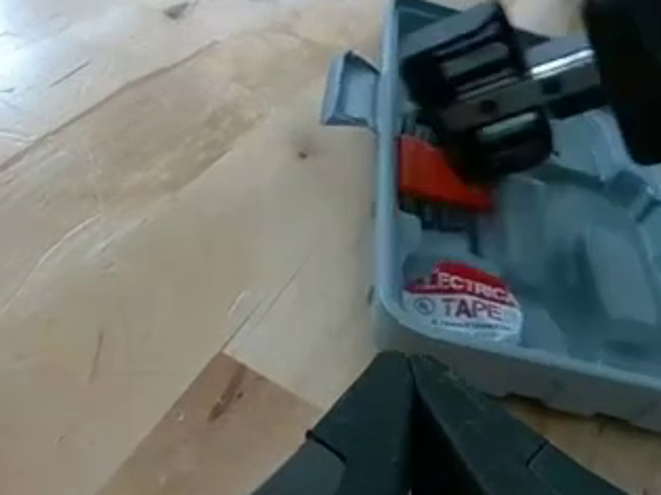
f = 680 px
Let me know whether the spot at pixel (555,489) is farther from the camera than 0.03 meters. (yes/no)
yes

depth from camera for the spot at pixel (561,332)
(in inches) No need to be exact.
Somewhere near 8 inches.

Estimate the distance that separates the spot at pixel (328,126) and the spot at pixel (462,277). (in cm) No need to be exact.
About 9 centimeters apart.

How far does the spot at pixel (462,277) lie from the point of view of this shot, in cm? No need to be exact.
Around 21 centimeters.

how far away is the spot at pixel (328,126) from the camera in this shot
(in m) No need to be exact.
The depth is 0.26 meters.

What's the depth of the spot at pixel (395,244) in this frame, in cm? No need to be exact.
20 centimeters or so.

